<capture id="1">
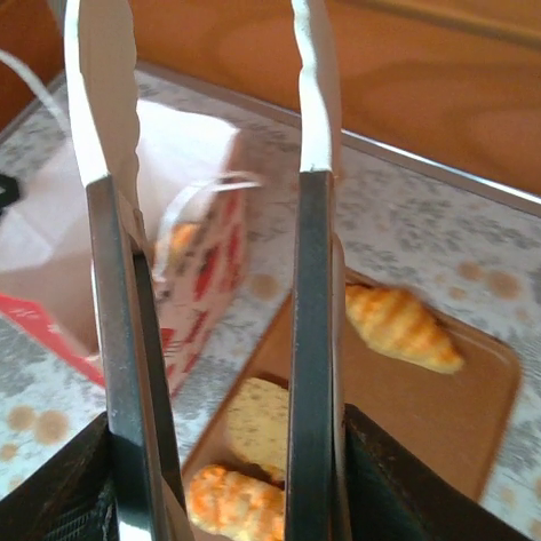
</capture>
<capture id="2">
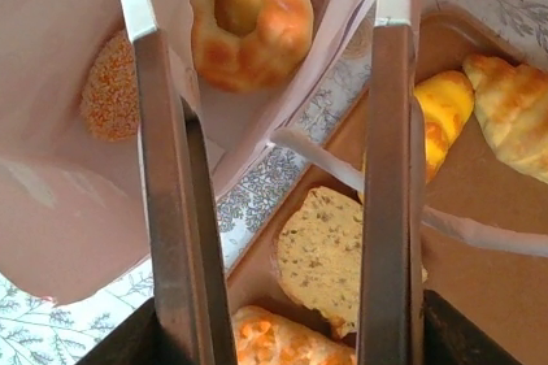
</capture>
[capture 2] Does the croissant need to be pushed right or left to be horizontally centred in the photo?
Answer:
left
